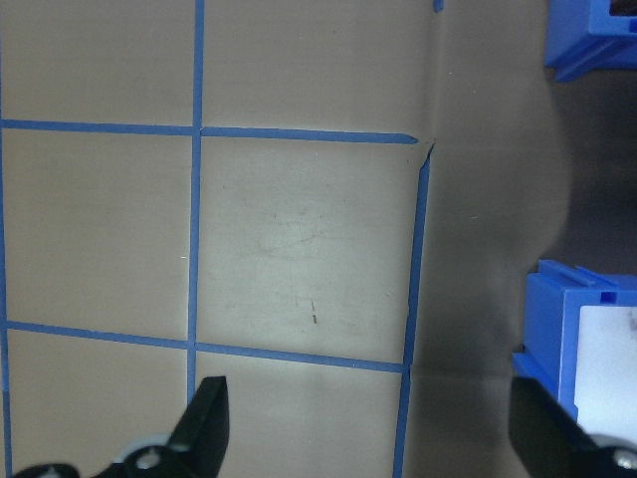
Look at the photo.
### Compute the depth of pixel (236, 446) in camera coordinates. Give it in inches.
20.9 inches

### Give the 3D distance separating pixel (150, 433) and pixel (299, 267). Give it in inches.
10.7 inches

### Depth of pixel (470, 118) from the viewer (inches)?
17.7 inches

### So how far away from us is pixel (19, 292) in this picture (inches)?
21.7 inches

### Guess how far pixel (150, 433) is from the lens. Give it in inches.
21.5 inches

